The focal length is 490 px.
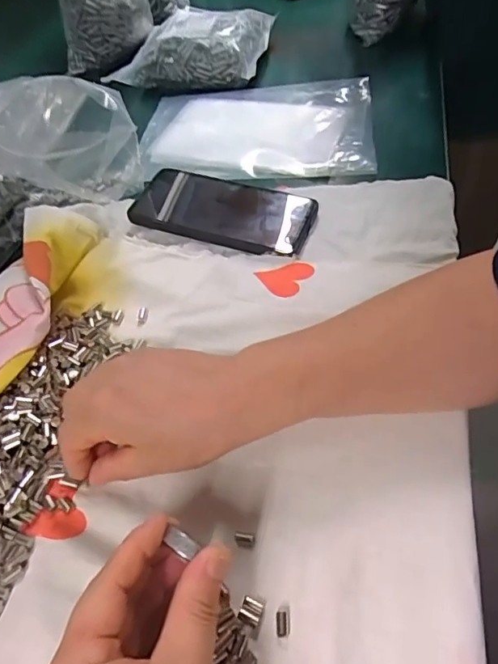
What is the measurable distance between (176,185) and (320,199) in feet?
0.46

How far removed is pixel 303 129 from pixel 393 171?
4.65 inches

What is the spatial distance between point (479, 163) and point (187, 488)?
649mm

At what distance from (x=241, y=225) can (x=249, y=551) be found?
0.883 ft

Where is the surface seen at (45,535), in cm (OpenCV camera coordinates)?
(-11.5, 11.5, 28.4)

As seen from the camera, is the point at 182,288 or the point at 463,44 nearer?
the point at 182,288

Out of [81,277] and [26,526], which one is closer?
[26,526]

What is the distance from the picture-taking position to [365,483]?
28.4 centimetres

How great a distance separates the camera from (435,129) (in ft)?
1.72

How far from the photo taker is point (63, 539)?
28.1 centimetres

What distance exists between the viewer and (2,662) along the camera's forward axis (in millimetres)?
246

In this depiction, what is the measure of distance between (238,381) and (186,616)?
10.9 centimetres

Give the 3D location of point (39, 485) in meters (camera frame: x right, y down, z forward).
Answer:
(-0.127, 0.093, 0.302)

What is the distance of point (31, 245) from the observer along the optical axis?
0.39 metres

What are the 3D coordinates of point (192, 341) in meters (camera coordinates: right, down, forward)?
(-0.042, 0.007, 0.366)

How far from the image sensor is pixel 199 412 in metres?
0.26

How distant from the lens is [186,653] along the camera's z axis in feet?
0.63

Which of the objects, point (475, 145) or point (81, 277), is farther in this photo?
point (475, 145)

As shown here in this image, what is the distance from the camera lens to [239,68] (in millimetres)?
600

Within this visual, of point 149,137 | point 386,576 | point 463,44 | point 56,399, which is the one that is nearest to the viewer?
point 386,576

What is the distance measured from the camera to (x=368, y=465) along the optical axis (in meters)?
0.29

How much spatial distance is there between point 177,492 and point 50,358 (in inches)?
5.49

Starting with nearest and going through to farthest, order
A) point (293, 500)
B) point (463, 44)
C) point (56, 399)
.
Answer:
1. point (293, 500)
2. point (56, 399)
3. point (463, 44)
